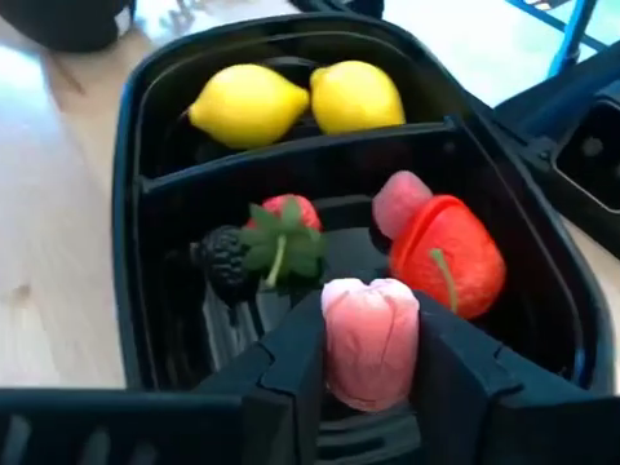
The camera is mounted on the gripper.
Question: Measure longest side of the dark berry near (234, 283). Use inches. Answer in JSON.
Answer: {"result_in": 1.3}

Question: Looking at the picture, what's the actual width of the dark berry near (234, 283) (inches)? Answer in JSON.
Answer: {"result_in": 0.7}

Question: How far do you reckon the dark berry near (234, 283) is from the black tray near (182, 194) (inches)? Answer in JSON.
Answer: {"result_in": 1.7}

